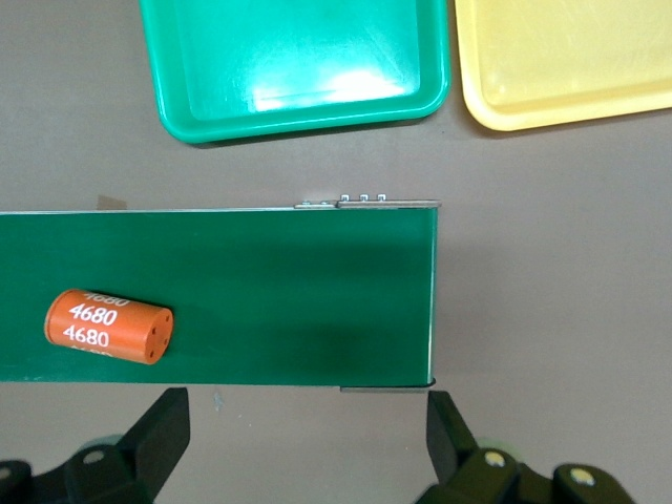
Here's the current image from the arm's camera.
Prompt: Teleop here, how wide is the orange cylinder near (109,327) so I can set the jaws?
Response: 4.4 centimeters

Prompt: Could you estimate how far the orange cylinder near (109,327) is from the camera?
Response: 30.6 centimeters

Prompt: Based on this photo, what's the distance between the conveyor belt near (284,295) and the orange cylinder near (109,327)?
Response: 13.3 centimeters

